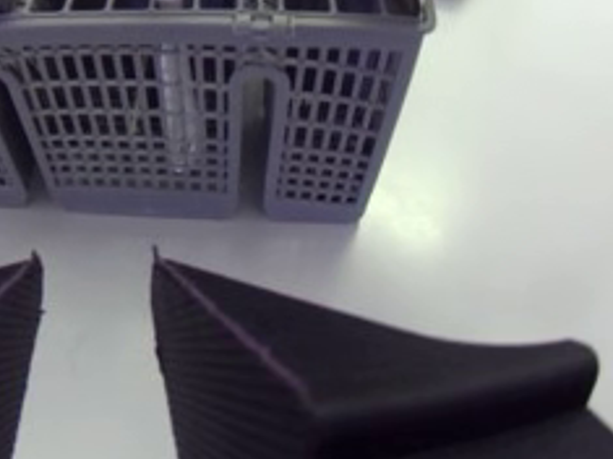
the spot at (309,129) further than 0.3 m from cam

No

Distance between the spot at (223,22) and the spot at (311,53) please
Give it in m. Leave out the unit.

0.035

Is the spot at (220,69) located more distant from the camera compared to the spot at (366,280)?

No

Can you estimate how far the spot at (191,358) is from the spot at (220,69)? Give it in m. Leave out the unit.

0.136

